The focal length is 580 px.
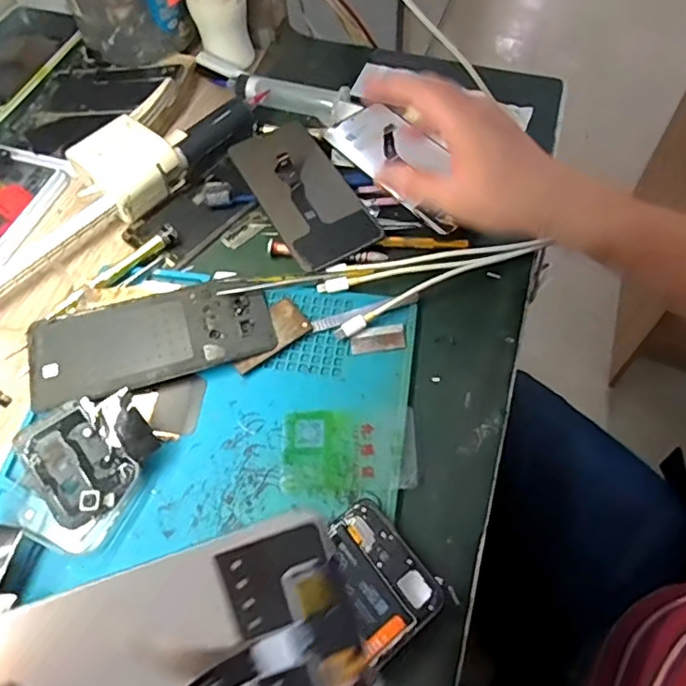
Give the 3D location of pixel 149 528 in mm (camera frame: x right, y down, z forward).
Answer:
(-116, 111, 366)

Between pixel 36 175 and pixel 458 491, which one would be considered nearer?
pixel 458 491

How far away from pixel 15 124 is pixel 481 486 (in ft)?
1.749

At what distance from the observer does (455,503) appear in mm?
357

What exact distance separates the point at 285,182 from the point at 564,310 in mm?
879

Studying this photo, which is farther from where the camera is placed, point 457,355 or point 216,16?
point 216,16

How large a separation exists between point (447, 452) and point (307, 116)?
33.8 cm

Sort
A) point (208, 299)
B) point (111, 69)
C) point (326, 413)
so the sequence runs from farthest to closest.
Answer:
point (111, 69), point (208, 299), point (326, 413)

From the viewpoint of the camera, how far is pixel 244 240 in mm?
469

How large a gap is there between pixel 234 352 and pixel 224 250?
100 millimetres

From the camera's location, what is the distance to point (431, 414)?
1.274 feet

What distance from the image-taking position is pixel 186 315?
42.6cm

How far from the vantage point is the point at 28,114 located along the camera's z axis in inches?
21.82

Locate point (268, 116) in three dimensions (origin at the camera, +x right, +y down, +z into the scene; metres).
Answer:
(-0.070, -0.216, 0.539)

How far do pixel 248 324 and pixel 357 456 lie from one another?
4.93 inches

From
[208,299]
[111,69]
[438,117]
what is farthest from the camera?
[111,69]

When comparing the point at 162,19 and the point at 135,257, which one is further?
the point at 162,19

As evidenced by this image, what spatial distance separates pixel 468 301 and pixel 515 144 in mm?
127

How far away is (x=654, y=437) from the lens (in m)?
1.199

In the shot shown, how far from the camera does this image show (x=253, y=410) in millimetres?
395

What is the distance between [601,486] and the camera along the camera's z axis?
0.597 metres

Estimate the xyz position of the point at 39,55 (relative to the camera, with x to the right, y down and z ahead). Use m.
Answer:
(-0.309, -0.295, 0.587)

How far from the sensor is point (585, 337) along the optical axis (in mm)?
1210
